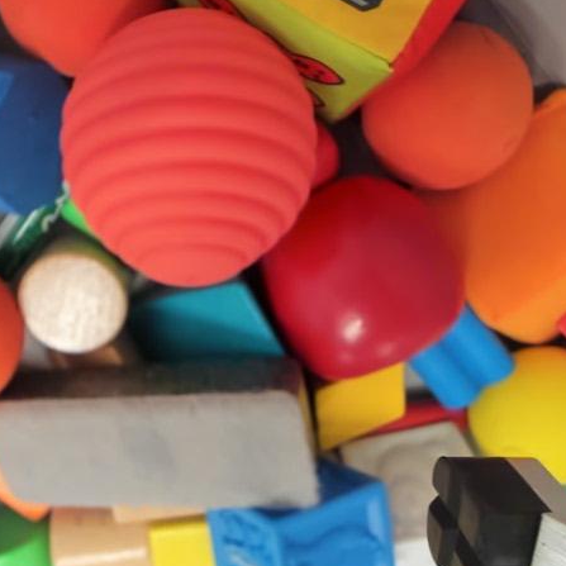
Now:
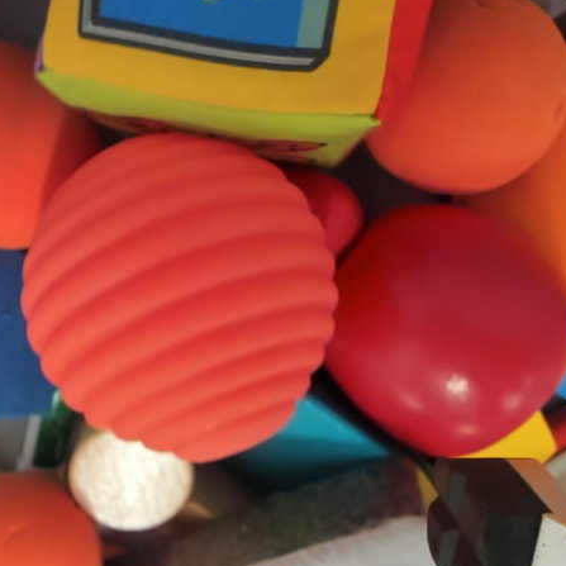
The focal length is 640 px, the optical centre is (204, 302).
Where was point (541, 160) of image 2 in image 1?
[481, 185]
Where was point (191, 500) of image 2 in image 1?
[111, 345]
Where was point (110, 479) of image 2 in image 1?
[55, 296]
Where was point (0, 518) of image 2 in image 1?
out of view
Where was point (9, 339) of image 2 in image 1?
[27, 139]
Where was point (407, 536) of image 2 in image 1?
[279, 404]
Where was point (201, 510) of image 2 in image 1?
[116, 357]
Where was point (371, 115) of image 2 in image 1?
[389, 63]
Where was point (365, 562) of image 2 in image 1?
[238, 418]
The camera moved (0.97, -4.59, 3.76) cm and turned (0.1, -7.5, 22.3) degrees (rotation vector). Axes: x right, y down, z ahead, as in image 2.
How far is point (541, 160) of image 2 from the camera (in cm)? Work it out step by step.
Match in image 1: (481, 185)
Lens distortion: small
Without the rotation = (481, 185) rotated by (-0.1, 7.5, -22.3) degrees = (513, 60)
Parallax in y = 60 - 160 = -100 px
Pixels from centre = 60 - 302 = -242 px
Depth = (focal length * move down - pixels from centre * move ahead) / parallax = (640 * (-4.59) - (-242) * 3.76) / (-100) = (-2937.6 - (-909.92)) / (-100) = -2027.68 / (-100) = 20.3 cm
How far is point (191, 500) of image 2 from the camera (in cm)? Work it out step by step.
Match in image 1: (111, 345)
Lens distortion: small
Without the rotation = (111, 345) rotated by (-0.1, 7.5, -22.3) degrees = (217, 362)
Parallax in y = 362 - 500 = -138 px
Pixels from centre = 362 - 302 = 60 px
Depth = (focal length * move down - pixels from centre * move ahead) / parallax = (640 * (-4.59) - 60 * 3.76) / (-138) = (-2937.6 - 225.6) / (-138) = -3163.2 / (-138) = 22.9 cm
